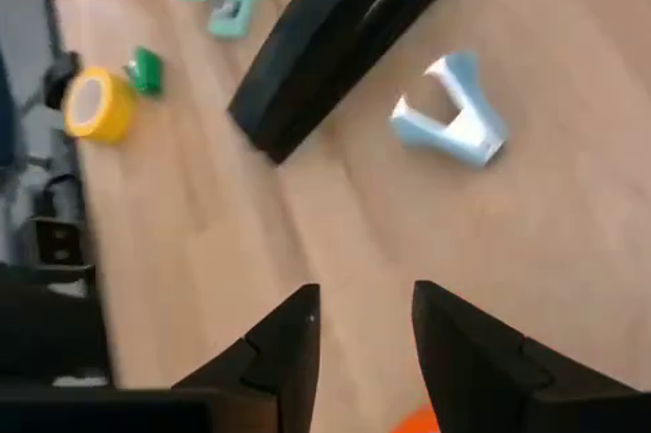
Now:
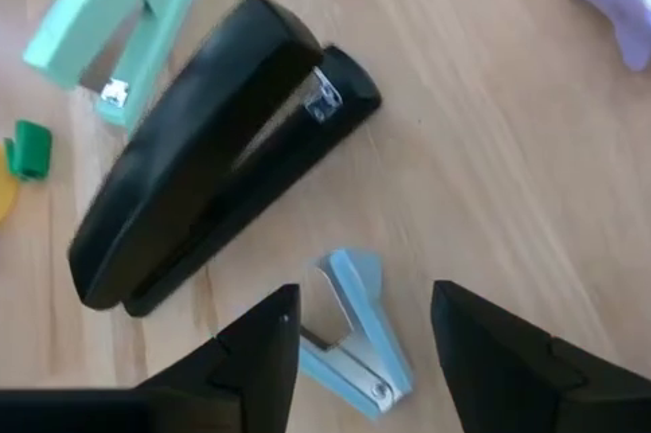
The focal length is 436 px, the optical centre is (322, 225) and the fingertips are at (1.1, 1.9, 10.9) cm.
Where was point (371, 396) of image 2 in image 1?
[479, 150]
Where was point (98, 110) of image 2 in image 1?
[209, 28]
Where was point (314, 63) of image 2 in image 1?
out of view
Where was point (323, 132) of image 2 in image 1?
out of view
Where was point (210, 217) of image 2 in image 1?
[331, 81]
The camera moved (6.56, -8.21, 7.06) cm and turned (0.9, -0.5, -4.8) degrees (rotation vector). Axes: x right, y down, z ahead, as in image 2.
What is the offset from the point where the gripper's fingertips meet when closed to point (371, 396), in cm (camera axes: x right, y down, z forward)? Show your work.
Match in image 1: (479, 150)
Lens distortion: small
Without the rotation = (479, 150) rotated by (-0.9, 0.5, 4.8) degrees = (488, 170)
Shift in y = 170 - 396 = -226 px
Pixels from centre = 170 - 225 = -55 px
Depth = (focal length × move down - pixels from centre × move ahead) / shift = (436 × (-8.21) - (-55) × 7.06) / (-226) = (-3579.56 - (-388.3)) / (-226) = -3191.26 / (-226) = 14.1 cm
Right of the camera = (x - centre x) × depth / focal length = (371 - 322) × 14.1 / 436 = 1.6 cm
Down from the camera = (y - centre y) × depth / focal length = (396 - 225) × 14.1 / 436 = 5.5 cm
Offset = (right, down, depth) - fingertips = (1.6, 5.5, 14.1) - (1.1, 1.9, 10.9) = (0.5, 3.6, 3.2) cm
If I closed now, would that point be between the fingertips? no
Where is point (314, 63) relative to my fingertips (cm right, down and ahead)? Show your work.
Match in image 1: out of view, so can't triangulate
Depth ≈ 14.3 cm
Right of the camera = (x - centre x) × depth / focal length = (314 - 322) × 14.3 / 436 = -0.3 cm
Down from the camera = (y - centre y) × depth / focal length = (63 - 225) × 14.3 / 436 = -5.3 cm
Offset = (right, down, depth) - fingertips = (-0.3, -5.3, 14.3) - (1.1, 1.9, 10.9) = (-1.4, -7.2, 3.4) cm
If I closed now, would that point be between the fingertips? no
